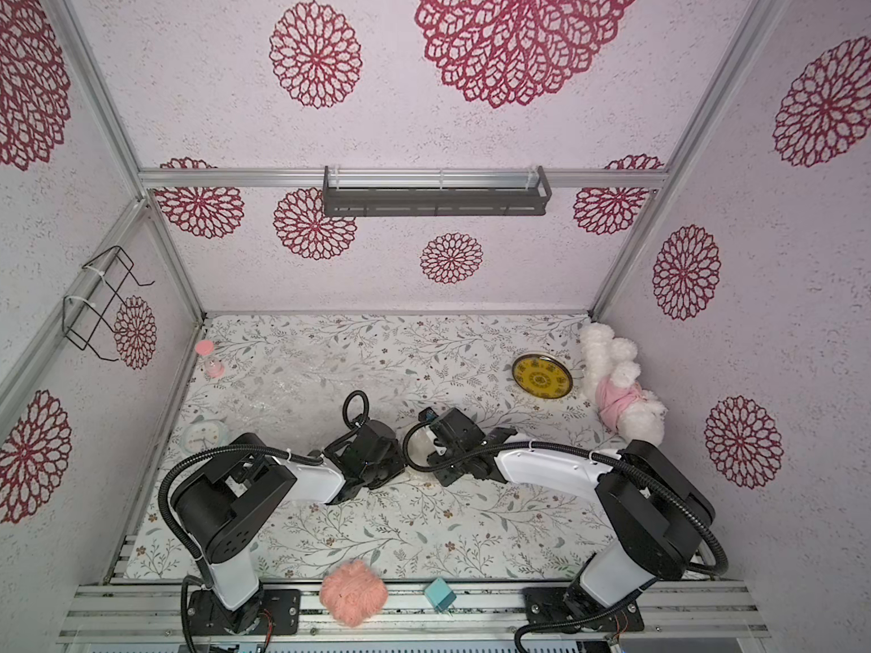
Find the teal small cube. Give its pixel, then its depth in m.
(440, 593), 0.760 m
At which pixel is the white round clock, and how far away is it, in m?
(197, 437), 0.950 m
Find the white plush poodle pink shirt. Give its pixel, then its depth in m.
(612, 371), 0.938 m
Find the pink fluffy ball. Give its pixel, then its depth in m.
(354, 593), 0.723 m
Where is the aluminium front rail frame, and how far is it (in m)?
(103, 611), 0.771 m
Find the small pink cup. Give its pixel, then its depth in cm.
(215, 368), 108.3 cm
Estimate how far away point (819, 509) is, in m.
0.656
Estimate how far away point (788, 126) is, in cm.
69.7
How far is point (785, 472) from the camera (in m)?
0.711
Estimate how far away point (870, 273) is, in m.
0.583
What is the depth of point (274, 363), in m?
1.122
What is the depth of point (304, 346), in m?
1.162
